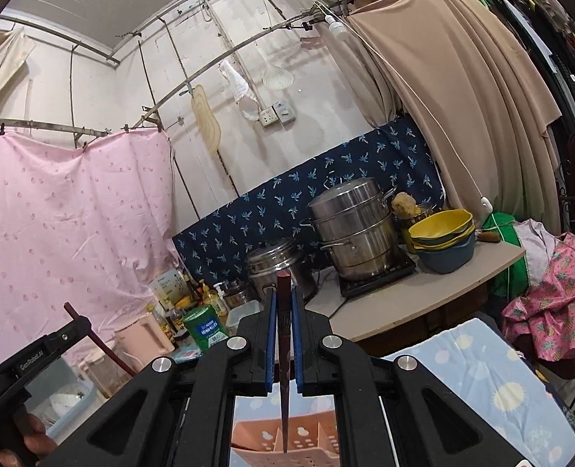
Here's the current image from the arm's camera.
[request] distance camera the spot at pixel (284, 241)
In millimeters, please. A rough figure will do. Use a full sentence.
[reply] The camera is separated from the spot at pixel (284, 241) by 977 millimeters.
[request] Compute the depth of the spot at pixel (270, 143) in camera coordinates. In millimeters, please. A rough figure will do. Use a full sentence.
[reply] The depth at the spot at pixel (270, 143) is 1232 millimeters.
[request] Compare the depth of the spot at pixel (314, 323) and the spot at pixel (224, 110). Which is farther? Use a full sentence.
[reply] From the camera's viewpoint, the farther of the spot at pixel (314, 323) and the spot at pixel (224, 110) is the spot at pixel (224, 110).
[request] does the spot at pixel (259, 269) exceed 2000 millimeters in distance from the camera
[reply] No.
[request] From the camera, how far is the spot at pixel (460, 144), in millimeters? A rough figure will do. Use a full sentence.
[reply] In camera coordinates, the spot at pixel (460, 144) has a depth of 812 millimeters.
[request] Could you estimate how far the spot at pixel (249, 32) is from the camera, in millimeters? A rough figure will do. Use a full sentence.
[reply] The distance from the camera to the spot at pixel (249, 32) comes out to 1103 millimeters.
